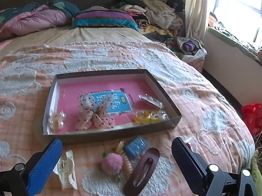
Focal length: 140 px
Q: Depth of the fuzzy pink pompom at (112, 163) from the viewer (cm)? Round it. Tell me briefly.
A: That's 21 cm.
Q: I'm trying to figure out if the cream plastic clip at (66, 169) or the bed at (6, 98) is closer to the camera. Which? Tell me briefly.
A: The cream plastic clip, by the look of it.
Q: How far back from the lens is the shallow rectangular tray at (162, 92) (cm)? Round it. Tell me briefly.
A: Roughly 37 cm.
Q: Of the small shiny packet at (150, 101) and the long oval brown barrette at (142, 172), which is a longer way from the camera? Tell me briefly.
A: The small shiny packet is the farther one.
